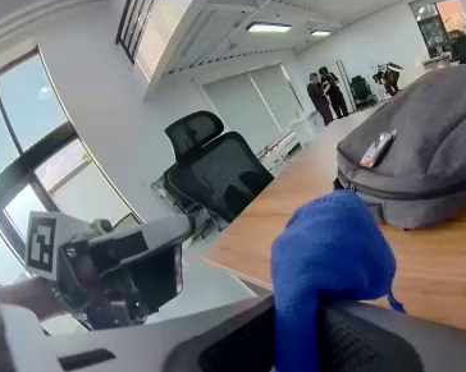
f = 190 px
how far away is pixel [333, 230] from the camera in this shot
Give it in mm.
Looking through the camera, pixel [333, 230] is about 74 mm away.
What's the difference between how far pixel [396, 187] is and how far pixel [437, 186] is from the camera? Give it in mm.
The distance from the camera to pixel [396, 187] exceeds that to pixel [437, 186] by 50 mm.
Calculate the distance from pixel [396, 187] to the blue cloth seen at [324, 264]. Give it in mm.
The direct distance between pixel [396, 187] and the blue cloth seen at [324, 264] works out to 210 mm.
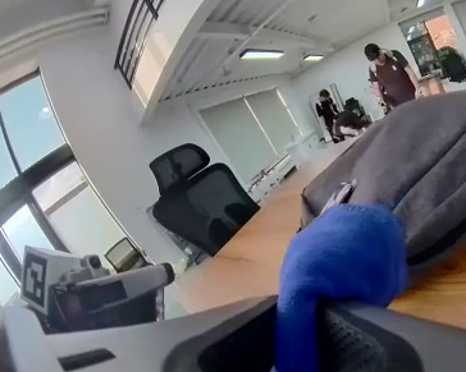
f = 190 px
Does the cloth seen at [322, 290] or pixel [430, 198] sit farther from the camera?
As for the cloth seen at [322, 290] and pixel [430, 198], the farther away is pixel [430, 198].
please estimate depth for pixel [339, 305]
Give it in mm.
From the lens, pixel [339, 305] is about 59 mm away.
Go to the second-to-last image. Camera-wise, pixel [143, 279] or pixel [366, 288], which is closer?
Pixel [143, 279] and pixel [366, 288] differ in depth, and the closer of them is pixel [366, 288].
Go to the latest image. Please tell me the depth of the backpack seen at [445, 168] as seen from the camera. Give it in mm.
By my estimate, the backpack seen at [445, 168] is 123 mm from the camera.
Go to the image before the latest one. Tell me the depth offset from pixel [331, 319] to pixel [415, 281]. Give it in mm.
Measured from the camera, pixel [415, 281] sits behind pixel [331, 319] by 77 mm.
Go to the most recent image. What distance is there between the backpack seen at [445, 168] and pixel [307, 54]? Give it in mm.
From the backpack seen at [445, 168] to pixel [307, 54] it is 5276 mm.
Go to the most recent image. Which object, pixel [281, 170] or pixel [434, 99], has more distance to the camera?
Of the pair pixel [281, 170] and pixel [434, 99], the one farther out is pixel [281, 170].
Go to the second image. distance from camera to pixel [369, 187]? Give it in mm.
Measured from the camera, pixel [369, 187] is 201 mm away.
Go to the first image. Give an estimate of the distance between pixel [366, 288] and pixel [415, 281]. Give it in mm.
Going straight from pixel [366, 288] to pixel [415, 281] covers 157 mm.
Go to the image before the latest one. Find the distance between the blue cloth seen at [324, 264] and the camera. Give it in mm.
The blue cloth seen at [324, 264] has a depth from the camera of 68 mm.
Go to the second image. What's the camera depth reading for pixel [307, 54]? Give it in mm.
From where the picture was taken, pixel [307, 54] is about 4022 mm away.
